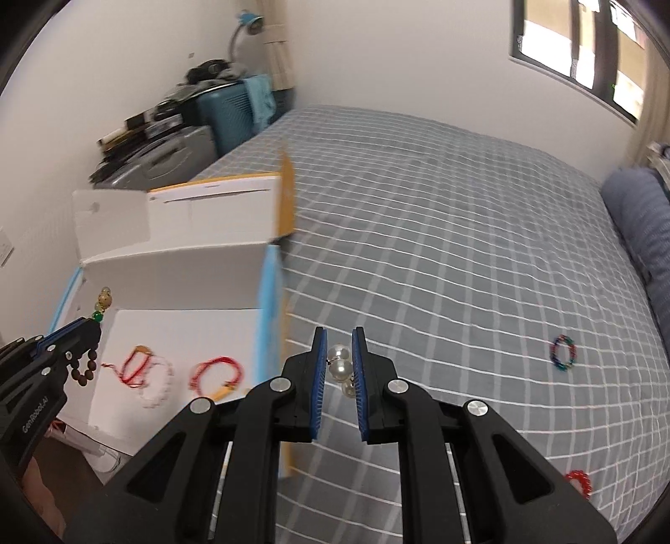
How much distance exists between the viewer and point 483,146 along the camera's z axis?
2.616ft

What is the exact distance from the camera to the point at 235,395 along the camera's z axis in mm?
263

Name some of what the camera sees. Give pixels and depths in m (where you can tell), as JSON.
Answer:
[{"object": "bed", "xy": [460, 250], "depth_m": 0.454}, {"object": "white bead bracelet", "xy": [156, 383]}, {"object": "multicoloured bead bracelet", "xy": [563, 357]}, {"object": "blue striped pillow", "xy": [640, 218]}, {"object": "red bead bracelet", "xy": [579, 481]}]

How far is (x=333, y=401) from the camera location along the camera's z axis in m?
0.267

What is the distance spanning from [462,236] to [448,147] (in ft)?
1.627

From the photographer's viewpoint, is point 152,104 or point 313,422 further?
point 152,104

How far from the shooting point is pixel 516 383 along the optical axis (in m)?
0.261

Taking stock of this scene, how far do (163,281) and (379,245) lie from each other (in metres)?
0.357

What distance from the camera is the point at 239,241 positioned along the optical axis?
0.884 ft

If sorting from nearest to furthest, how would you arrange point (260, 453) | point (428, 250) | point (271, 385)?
point (260, 453) → point (271, 385) → point (428, 250)

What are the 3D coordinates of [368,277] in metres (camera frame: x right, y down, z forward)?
(0.041, 0.007, 0.397)

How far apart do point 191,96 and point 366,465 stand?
113.9 cm

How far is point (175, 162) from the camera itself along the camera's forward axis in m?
0.662

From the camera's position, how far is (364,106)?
997mm

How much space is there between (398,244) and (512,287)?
8.94 inches

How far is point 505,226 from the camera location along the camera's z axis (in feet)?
1.708

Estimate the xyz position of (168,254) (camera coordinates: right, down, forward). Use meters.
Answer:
(-0.212, -0.022, 0.264)

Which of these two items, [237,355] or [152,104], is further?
[152,104]
